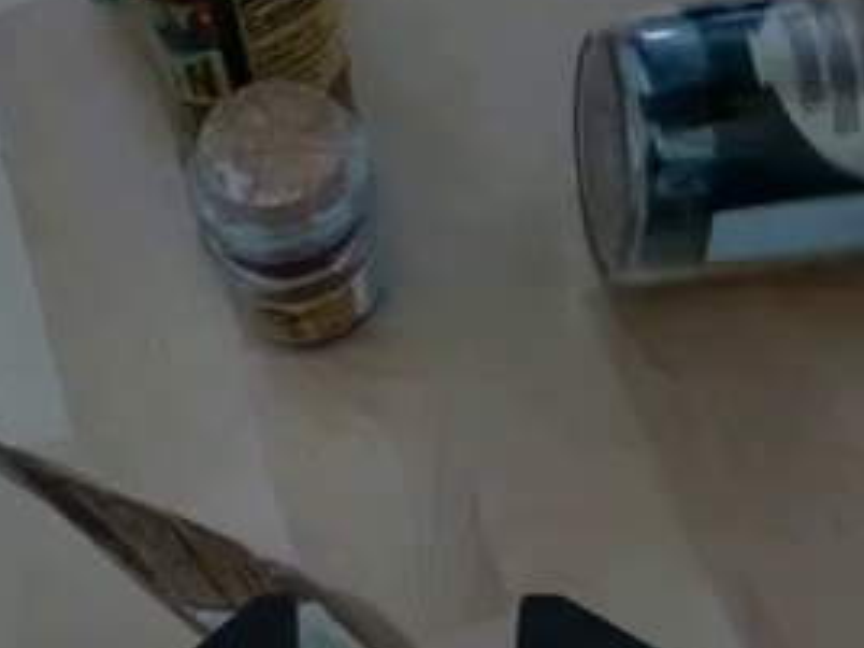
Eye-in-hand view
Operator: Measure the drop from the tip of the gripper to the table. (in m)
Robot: 0.127
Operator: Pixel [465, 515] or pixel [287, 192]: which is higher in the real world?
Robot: pixel [287, 192]
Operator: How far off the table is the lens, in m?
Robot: 0.237
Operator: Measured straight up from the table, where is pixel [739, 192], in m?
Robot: 0.046
